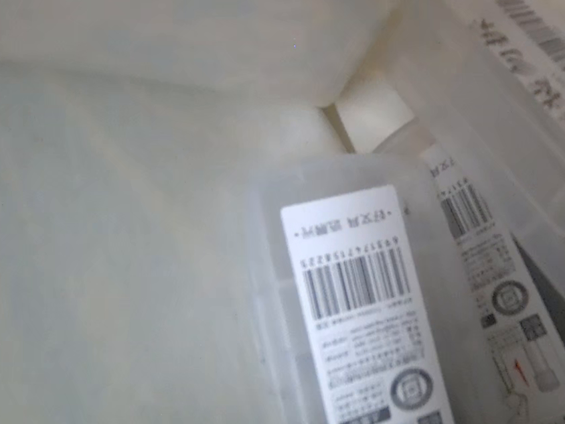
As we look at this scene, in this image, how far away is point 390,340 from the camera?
0.295 feet

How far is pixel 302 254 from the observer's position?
9.5 cm

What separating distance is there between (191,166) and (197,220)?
11mm

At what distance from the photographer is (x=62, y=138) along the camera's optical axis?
3.98 inches

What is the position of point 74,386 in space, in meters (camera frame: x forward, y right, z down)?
(0.094, -0.036, 0.030)

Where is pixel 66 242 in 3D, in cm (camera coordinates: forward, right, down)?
(9.8, -3.8, 0.6)

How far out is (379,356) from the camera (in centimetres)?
8.9

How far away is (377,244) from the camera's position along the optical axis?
3.76 inches

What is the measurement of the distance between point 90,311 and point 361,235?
0.053 meters

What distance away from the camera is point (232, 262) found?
10.9cm

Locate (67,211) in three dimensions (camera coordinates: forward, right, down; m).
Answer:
(0.099, -0.038, 0.000)

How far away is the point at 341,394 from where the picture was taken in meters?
0.087

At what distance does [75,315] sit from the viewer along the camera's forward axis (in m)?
0.096

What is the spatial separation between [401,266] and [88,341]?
0.201ft

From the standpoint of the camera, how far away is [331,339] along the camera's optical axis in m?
0.090
